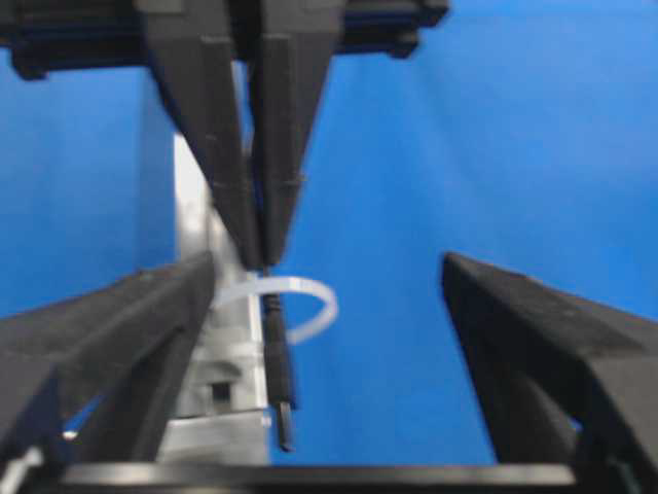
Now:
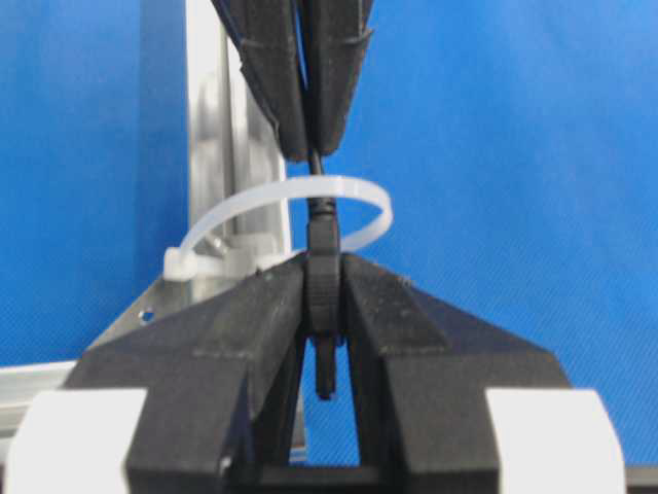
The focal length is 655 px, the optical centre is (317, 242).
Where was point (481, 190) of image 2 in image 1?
[406, 295]
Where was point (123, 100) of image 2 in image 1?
[124, 231]
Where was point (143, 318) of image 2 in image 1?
hidden
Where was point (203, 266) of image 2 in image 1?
hidden
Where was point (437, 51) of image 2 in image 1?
[370, 190]
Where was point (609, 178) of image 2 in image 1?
hidden
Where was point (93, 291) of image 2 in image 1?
hidden
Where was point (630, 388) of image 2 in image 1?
hidden
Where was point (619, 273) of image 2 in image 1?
hidden
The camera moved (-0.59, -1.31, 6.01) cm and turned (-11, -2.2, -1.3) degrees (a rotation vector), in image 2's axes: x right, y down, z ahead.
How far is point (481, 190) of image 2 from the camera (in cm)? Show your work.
Same point in image 1: (406, 295)
Lens distortion: small
Without the rotation = (406, 295) rotated by (11, 2.2, 1.3) degrees = (432, 171)
Shift in x = 432 − 481 = -49 px
Pixels from centre = 432 − 317 = 115 px
Depth = (focal length × move right − pixels from centre × move ahead) ÷ shift = (655 × (-0.59) − 115 × 6.01) ÷ (-49) = (-386.45 − 691.15) ÷ (-49) = -1077.6 ÷ (-49) = 22.0 cm
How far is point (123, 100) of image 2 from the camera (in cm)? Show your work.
Same point in image 1: (124, 231)
Lens distortion: small
Without the rotation = (124, 231) rotated by (11, 2.2, 1.3) degrees = (149, 100)
Shift in x = 149 − 123 = 26 px
Pixels from centre = 149 − 317 = -168 px
Depth = (focal length × move right − pixels from centre × move ahead) ÷ shift = (655 × (-0.59) − (-168) × 6.01) ÷ 26 = (-386.45 − (-1009.68)) ÷ 26 = 623.23 ÷ 26 = 24.0 cm
